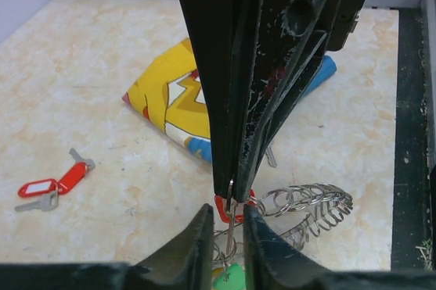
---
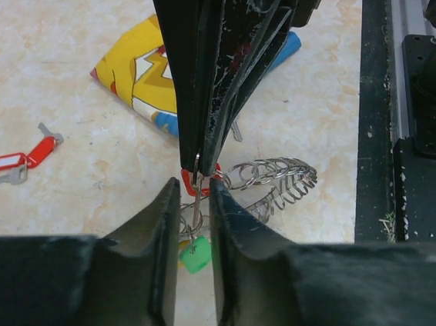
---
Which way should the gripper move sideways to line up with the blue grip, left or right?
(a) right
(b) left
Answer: a
